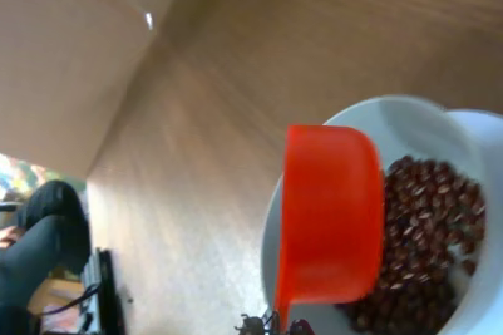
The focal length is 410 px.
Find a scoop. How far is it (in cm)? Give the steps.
Position in the image: (330, 251)
Edge pixels: (282, 226), (381, 233)
Span in the image = √((381 − 282)² + (233 − 226)²) = 99 px
True span ≈ 2.6 cm
Depth = focal length × true span ÷ span in the image = 410 × 2.6 ÷ 99 = 10.8 cm
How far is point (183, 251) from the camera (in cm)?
47.0
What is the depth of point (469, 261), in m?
0.170
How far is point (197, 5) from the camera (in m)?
0.708
